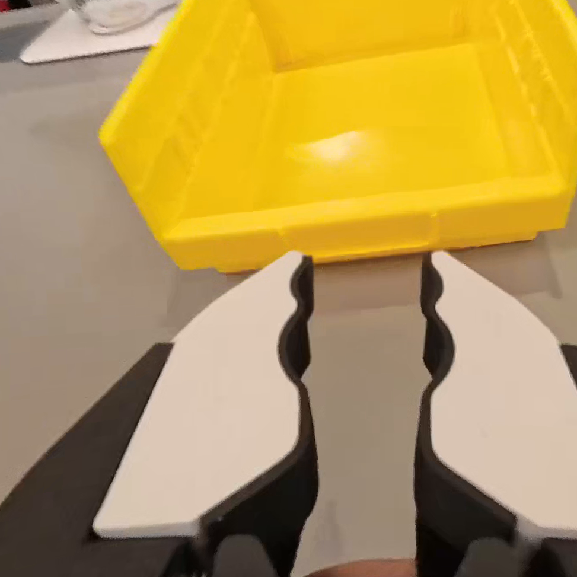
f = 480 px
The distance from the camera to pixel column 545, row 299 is 22.4 centimetres.
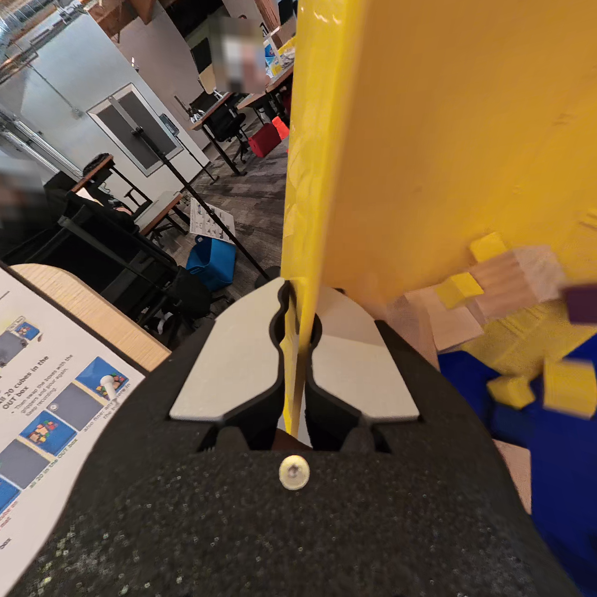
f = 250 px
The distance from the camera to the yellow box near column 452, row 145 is 15.7 centimetres.
